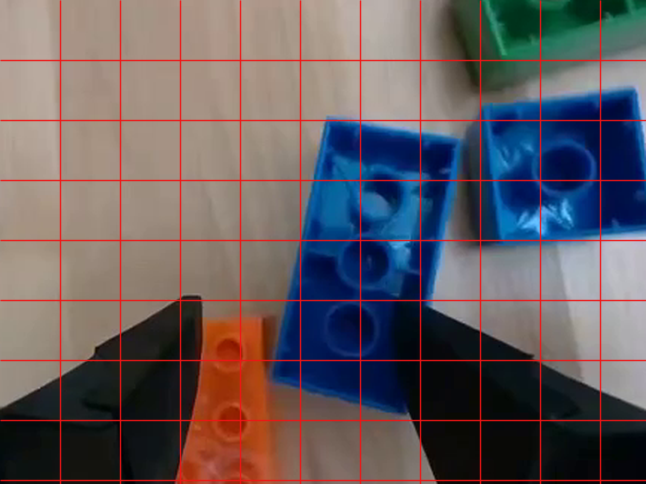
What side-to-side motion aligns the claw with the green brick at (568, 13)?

6.4 cm to the right

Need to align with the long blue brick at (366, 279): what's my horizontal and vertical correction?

1.6 cm to the right / 0.5 cm up

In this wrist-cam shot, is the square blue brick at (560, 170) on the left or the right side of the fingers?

Right

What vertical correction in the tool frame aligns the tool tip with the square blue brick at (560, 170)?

3.0 cm up

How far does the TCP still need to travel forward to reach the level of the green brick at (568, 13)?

~2.9 cm

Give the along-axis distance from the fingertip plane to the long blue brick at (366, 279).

~0.7 cm

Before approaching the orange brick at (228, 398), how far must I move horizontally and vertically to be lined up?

1.8 cm to the left / 2.5 cm down

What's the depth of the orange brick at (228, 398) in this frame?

~11.8 cm

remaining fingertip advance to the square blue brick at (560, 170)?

~1.3 cm

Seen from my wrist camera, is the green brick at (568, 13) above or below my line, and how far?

6.4 cm up

